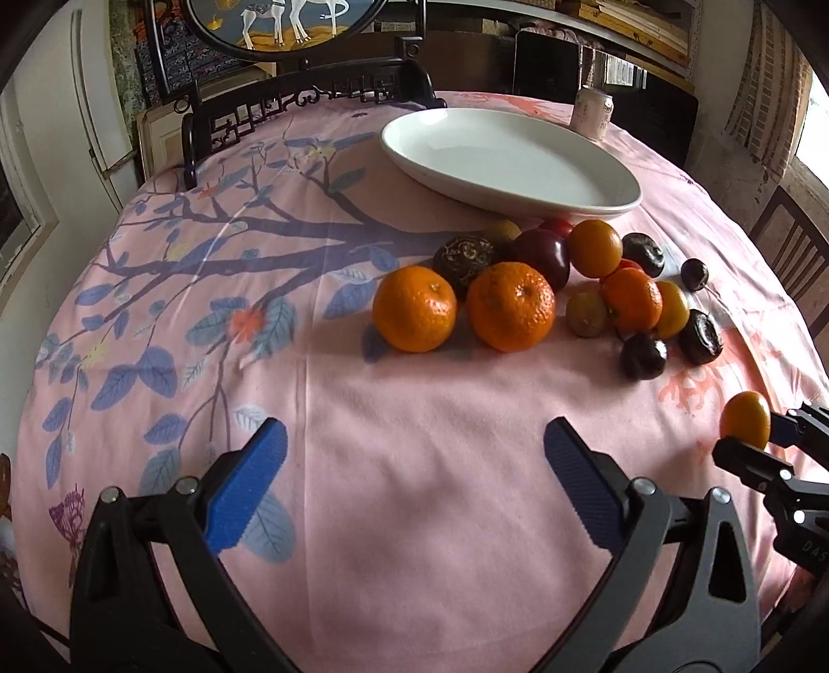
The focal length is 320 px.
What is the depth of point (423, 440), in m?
0.133
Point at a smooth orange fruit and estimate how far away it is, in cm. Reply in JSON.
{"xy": [511, 302], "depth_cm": 14.1}
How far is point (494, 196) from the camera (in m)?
0.187
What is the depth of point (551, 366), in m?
0.156
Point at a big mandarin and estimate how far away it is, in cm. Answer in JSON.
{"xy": [631, 295], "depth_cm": 14.4}
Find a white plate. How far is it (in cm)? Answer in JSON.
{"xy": [490, 160], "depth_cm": 28.9}
